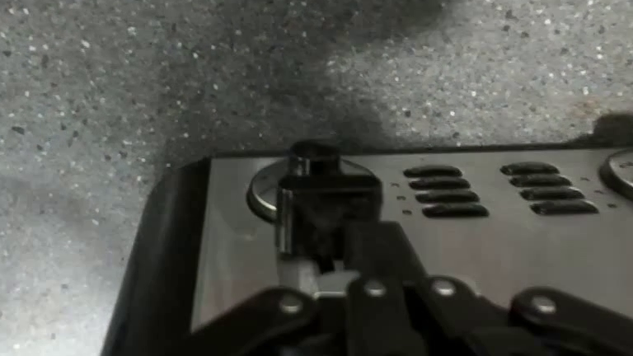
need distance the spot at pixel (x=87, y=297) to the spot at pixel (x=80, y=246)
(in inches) 1.3 inches.
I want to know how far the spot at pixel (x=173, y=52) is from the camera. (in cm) 24.1 centimetres.
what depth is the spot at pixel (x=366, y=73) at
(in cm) 25.6 centimetres.
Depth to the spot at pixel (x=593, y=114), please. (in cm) 27.9 centimetres.
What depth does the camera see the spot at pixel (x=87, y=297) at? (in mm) 297 millimetres.
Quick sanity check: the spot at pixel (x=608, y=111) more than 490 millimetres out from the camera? No.
